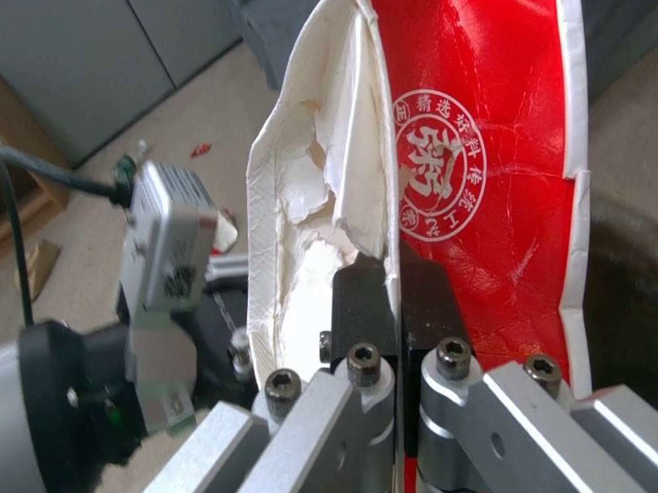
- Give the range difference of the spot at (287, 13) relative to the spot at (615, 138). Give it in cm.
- The depth offset of the spot at (287, 13) relative to the spot at (615, 138) is 11.8 cm.
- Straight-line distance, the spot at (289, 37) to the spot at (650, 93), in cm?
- The distance from the spot at (289, 37) to the spot at (650, 93) is 71.2 cm.
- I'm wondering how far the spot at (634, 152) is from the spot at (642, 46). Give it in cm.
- The actual distance between the spot at (642, 46) and the spot at (634, 152) is close to 22.6 cm.
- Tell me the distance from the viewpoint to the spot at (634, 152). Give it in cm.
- The spot at (634, 152) has a depth from the camera of 70.3 cm.
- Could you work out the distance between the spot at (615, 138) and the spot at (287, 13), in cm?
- As the crow flies, the spot at (615, 138) to the spot at (287, 13) is 68.0 cm.
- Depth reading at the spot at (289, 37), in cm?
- Along the camera's viewing axis, the spot at (289, 37) is 78.0 cm out.
